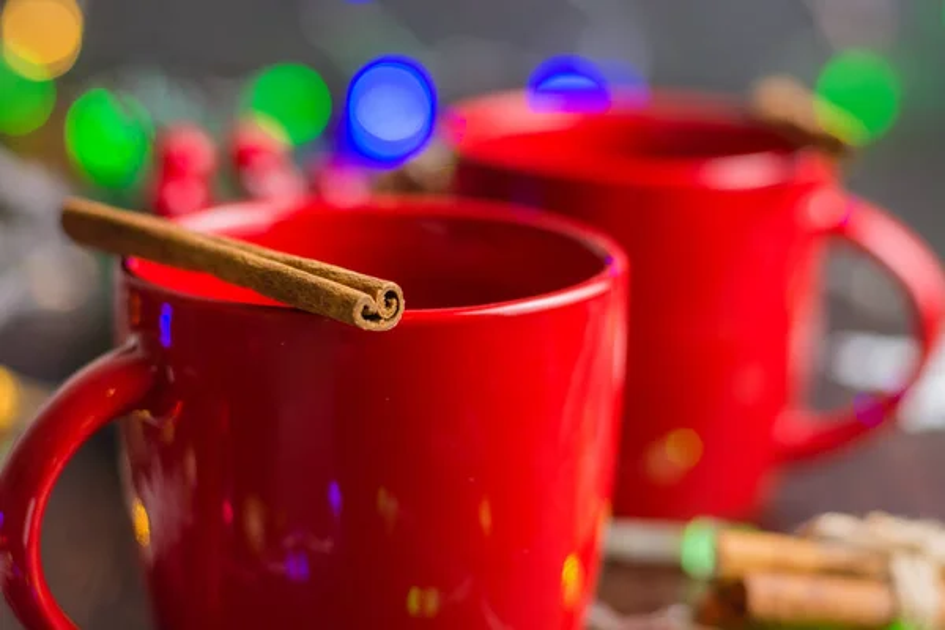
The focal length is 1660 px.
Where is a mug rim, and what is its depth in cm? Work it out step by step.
Location: (415, 208)
Edges: (122, 260), (627, 260)
Span in the image = 627 - 122 = 505 px
True span ≈ 9.3 cm
Depth = focal length · true span / span in the image = 1660 · 9.3 / 505 = 30.6 cm
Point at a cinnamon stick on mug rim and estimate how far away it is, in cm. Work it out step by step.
Location: (238, 263)
Edges: (62, 216), (402, 311)
Span in the image = √((402 - 62)² + (311 - 216)²) = 353 px
True span ≈ 5.6 cm
Depth = focal length · true span / span in the image = 1660 · 5.6 / 353 = 26.3 cm
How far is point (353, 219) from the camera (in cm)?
31.5
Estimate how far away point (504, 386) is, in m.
0.26
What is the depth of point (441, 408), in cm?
25.8
